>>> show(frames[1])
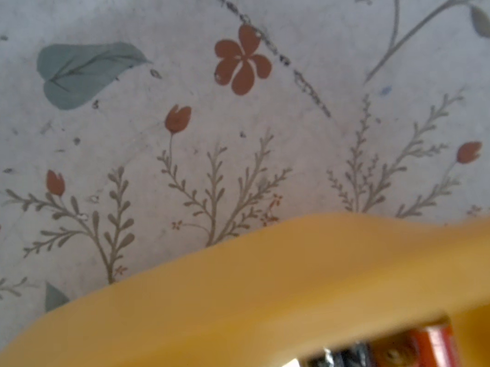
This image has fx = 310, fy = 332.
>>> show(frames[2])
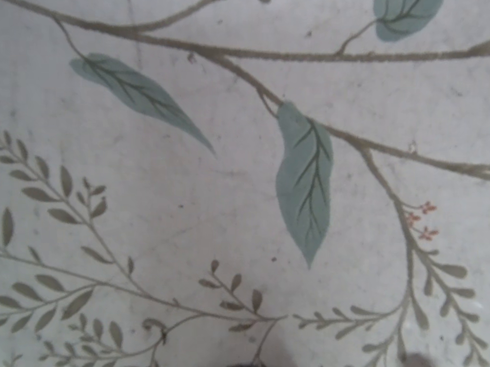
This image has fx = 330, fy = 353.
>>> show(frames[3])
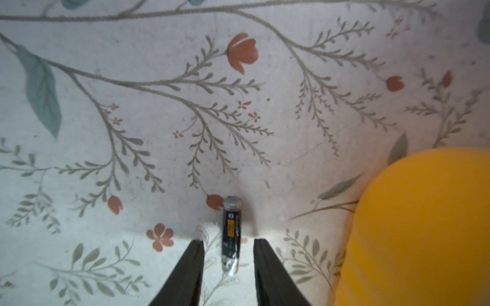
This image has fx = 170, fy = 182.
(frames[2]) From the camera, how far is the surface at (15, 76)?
From the lens, the surface at (15, 76) is about 8.8 cm away.
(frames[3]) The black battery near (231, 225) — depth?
Measured from the camera, the black battery near (231, 225) is 9.4 cm away.
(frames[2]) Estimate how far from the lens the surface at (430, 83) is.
The surface at (430, 83) is at a depth of 8.4 cm.
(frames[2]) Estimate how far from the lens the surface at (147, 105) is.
The range from the camera to the surface at (147, 105) is 8.7 cm.
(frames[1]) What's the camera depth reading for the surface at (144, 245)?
The depth at the surface at (144, 245) is 9.1 cm.
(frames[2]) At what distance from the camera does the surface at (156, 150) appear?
Measured from the camera, the surface at (156, 150) is 8.8 cm away.
